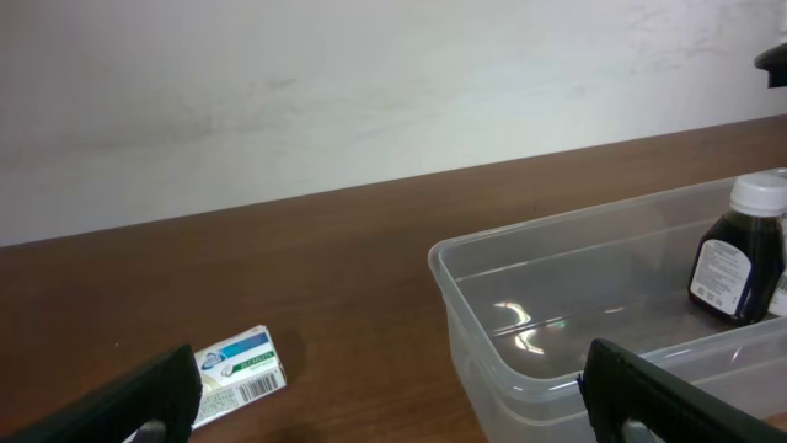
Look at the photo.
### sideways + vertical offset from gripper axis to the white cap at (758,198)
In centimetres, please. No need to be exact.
25 centimetres right / 3 centimetres down.

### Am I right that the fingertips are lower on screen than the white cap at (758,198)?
Yes.

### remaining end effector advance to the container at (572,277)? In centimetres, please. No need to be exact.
Approx. 20 centimetres.

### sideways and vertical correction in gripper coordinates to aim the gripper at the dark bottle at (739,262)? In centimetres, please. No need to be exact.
25 centimetres right / 8 centimetres down.

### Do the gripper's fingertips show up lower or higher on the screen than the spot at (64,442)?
Higher.

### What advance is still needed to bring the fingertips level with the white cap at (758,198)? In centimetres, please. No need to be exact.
Approx. 18 centimetres.

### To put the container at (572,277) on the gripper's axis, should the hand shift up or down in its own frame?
Down.

